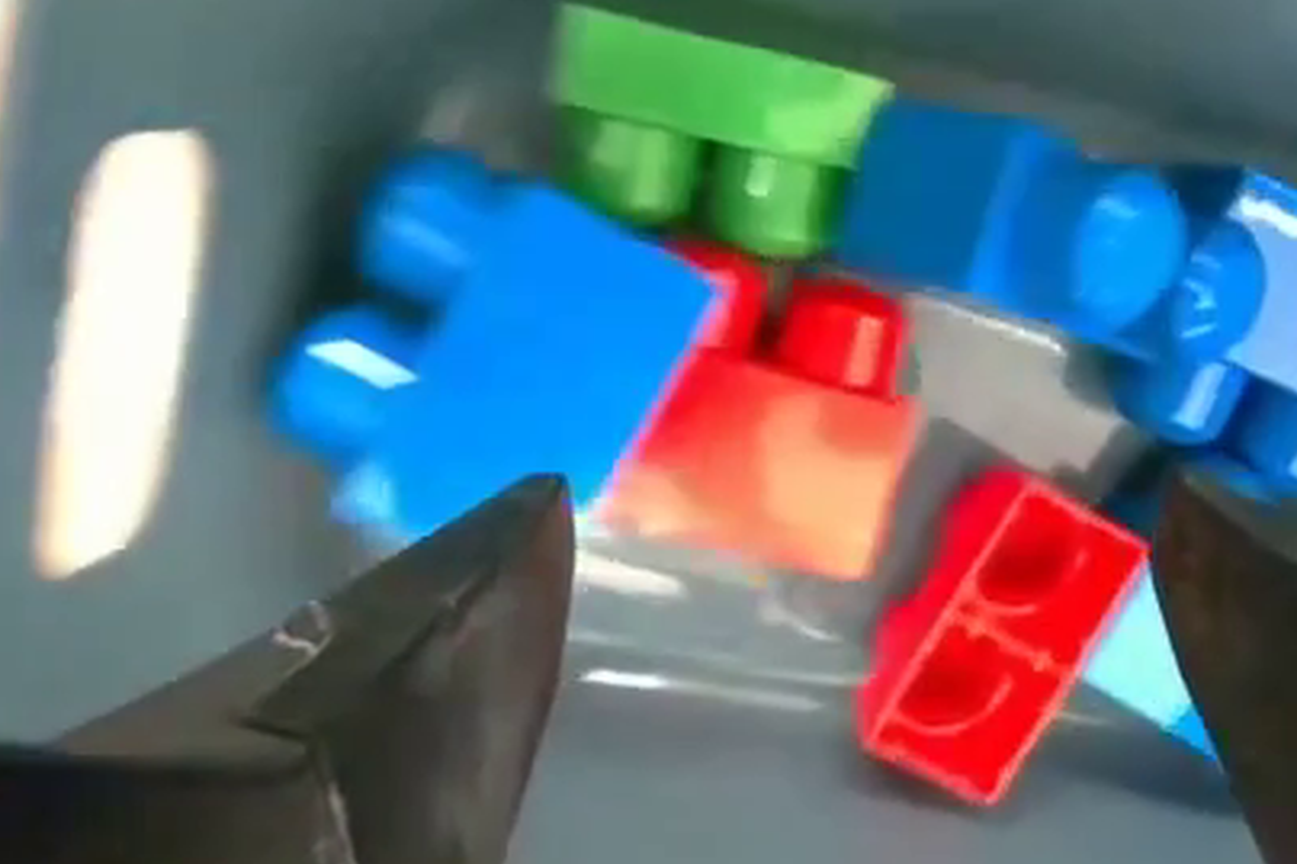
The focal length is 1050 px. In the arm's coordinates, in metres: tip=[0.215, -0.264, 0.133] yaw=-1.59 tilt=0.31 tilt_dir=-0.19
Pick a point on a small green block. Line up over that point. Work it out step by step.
Small green block: pixel (762, 101)
Going straight down, the gripper lands at: (815, 412)
Error right in the picture ≈ -0.010 m
Error up in the picture ≈ 0.061 m
Picture right, in the arm's axes = (cos(yaw), sin(yaw)) = (cos(-1.59), sin(-1.59)) = (-0.019, -1.000)
Picture up, in the arm's axes = (-sin(yaw), cos(yaw)) = (1.000, -0.019)
Move = error right × picture right + error up × picture up = -0.010 × (-0.019, -1.000) + 0.061 × (1.000, -0.019) = (0.061, 0.009) m
Target = tip + move = (0.215, -0.264) + (0.061, 0.009) = (0.276, -0.255) m
Length of the move = √(0.061² + 0.009²) = 0.062 m
Already lined up (within 0.02 m)? 0.062 ≥ 0.02, so no
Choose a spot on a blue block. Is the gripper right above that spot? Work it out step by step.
Blue block: pixel (505, 393)
Going straight down, the gripper lands at: (815, 412)
Error right in the picture ≈ -0.053 m
Error up in the picture ≈ 0.007 m
Picture right, in the arm's axes = (cos(yaw), sin(yaw)) = (cos(-1.59), sin(-1.59)) = (-0.019, -1.000)
Picture up, in the arm's axes = (-sin(yaw), cos(yaw)) = (1.000, -0.019)
Move = error right × picture right + error up × picture up = -0.053 × (-0.019, -1.000) + 0.007 × (1.000, -0.019) = (0.008, 0.053) m
Target = tip + move = (0.215, -0.264) + (0.008, 0.053) = (0.223, -0.211) m
Length of the move = √(0.008² + 0.053²) = 0.054 m
Lined up (within 0.02 m)? 0.054 ≥ 0.02, so no
